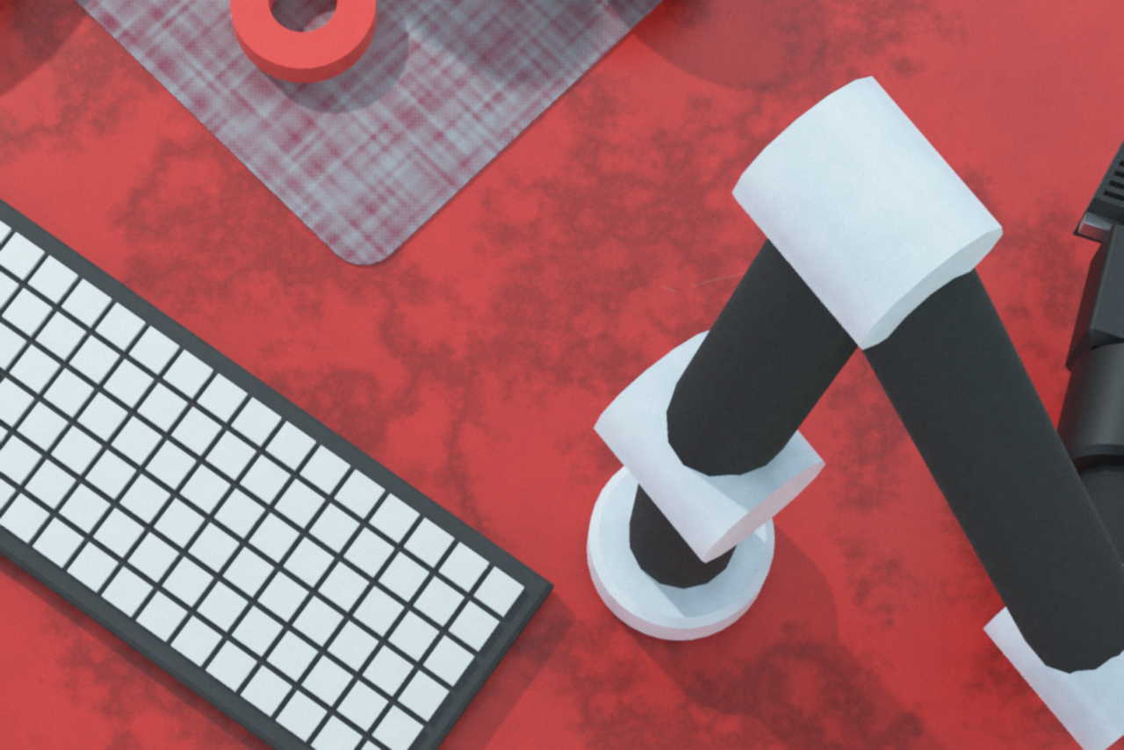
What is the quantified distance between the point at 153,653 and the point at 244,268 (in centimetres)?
18.5

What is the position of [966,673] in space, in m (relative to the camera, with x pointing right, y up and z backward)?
(0.180, -0.133, -1.442)

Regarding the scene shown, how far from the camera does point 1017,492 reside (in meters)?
1.175

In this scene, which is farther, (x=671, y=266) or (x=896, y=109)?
(x=671, y=266)

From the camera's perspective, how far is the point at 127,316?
57.33 inches

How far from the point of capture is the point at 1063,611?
1233 mm

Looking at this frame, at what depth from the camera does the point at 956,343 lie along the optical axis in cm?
110.9

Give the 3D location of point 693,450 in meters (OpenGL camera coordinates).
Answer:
(0.050, -0.029, -1.225)

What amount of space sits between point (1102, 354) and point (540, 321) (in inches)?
10.85

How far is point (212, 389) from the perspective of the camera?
4.752 feet

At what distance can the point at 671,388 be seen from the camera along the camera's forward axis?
48.84 inches

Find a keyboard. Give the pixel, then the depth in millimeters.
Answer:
(233, 522), 1432 millimeters

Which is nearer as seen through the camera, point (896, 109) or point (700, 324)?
point (896, 109)

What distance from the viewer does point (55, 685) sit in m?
1.427

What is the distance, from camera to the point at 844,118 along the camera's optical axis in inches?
41.84

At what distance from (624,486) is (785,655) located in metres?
0.106

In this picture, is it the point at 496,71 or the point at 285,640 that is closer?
the point at 285,640

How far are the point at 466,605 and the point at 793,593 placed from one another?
0.484ft
